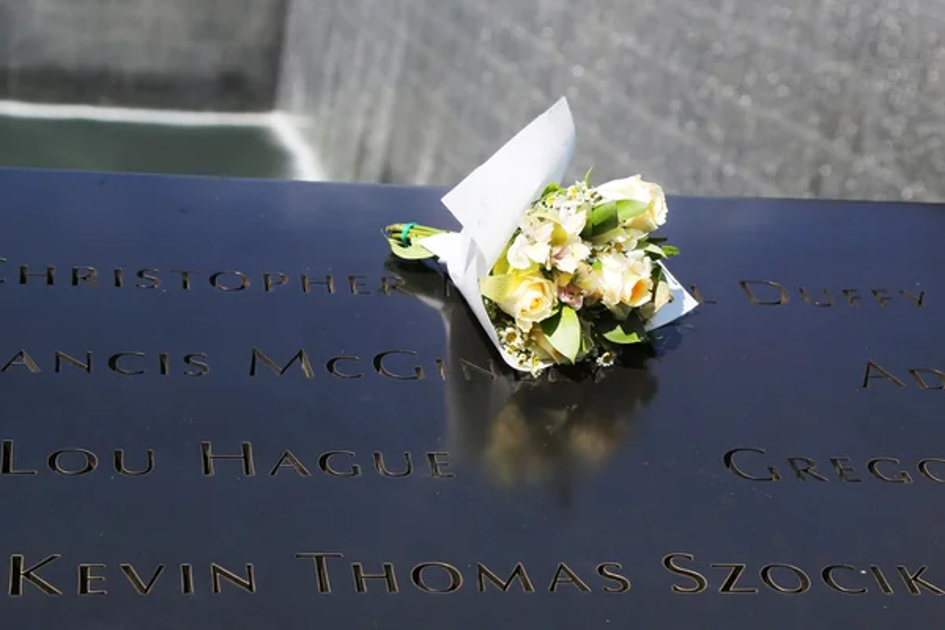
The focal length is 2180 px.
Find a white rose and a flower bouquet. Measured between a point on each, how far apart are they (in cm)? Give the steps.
White rose: pixel (640, 196), depth ~ 179.9 cm
Flower bouquet: pixel (555, 254), depth ~ 174.3 cm
Difference in the image plane ~ 8.8 cm
Depth difference = 179.9 - 174.3 = 5.6 cm
Straight-line distance = sqrt(difference in the image plane**2 + depth difference**2) = sqrt(8.8**2 + 5.6**2) = 10.4 cm
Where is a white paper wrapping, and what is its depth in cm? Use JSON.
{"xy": [506, 208], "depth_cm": 176.8}
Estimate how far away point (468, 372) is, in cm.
178.5
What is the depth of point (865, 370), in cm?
185.8
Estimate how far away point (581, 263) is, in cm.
174.1
